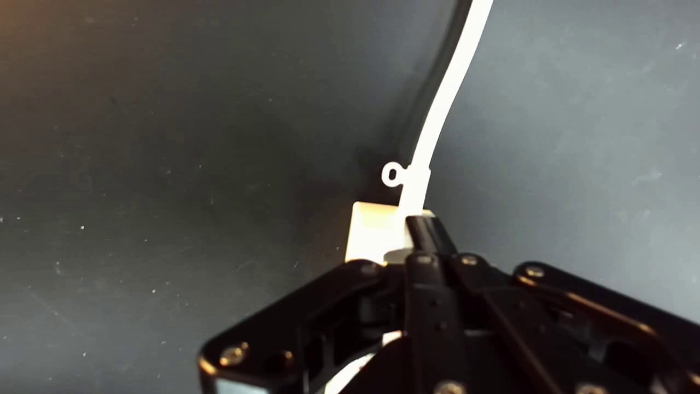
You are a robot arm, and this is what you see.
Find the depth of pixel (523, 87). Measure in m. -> 0.222
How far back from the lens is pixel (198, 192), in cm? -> 23.5
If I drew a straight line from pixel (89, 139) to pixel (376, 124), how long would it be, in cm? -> 15.9
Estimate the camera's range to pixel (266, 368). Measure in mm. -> 86
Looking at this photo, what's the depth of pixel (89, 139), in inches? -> 8.8
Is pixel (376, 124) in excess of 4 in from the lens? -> Yes.
